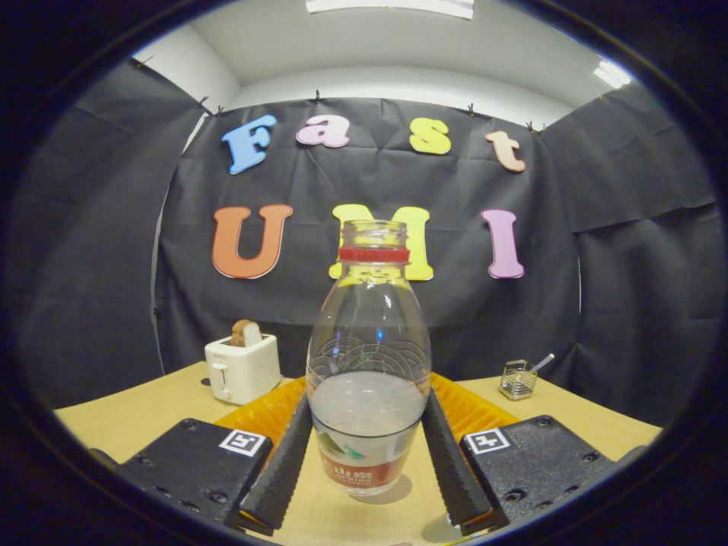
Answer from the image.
Relative to the camera, the point at x=396, y=110 sits at a depth of 941 millimeters.
The camera is separated from the point at x=218, y=126 by 898 millimeters.
The vector from the point at x=553, y=321 to the point at x=362, y=318 has a length of 1056 millimeters.
The distance from the camera to the point at x=218, y=145 comes out to 883 millimeters.
The range from the camera to the point at x=553, y=321 is 785 millimeters.
